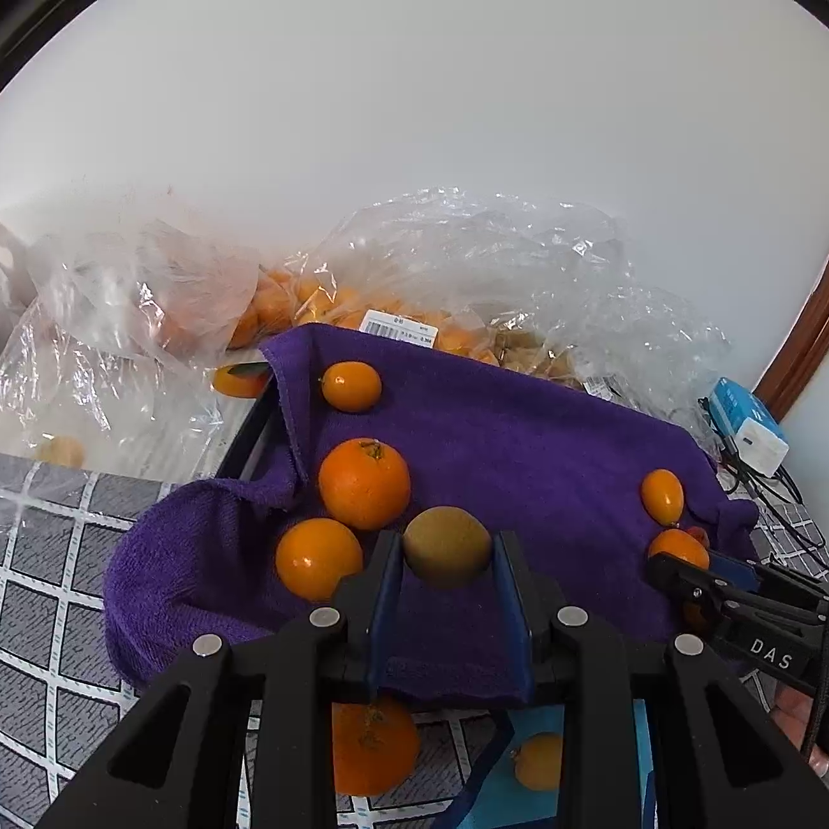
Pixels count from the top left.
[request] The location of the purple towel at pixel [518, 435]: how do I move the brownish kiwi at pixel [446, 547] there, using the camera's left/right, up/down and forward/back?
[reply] 5.0 cm to the right / 3.6 cm up / 16.1 cm forward
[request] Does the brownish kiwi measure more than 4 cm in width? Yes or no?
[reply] no
